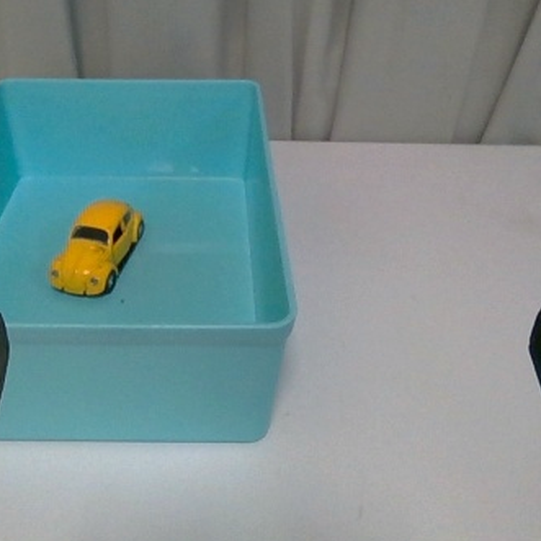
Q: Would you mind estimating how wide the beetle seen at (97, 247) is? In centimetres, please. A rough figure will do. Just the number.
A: 4
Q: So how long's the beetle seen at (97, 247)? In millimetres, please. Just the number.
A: 79
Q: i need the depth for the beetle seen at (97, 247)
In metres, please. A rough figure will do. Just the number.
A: 0.47
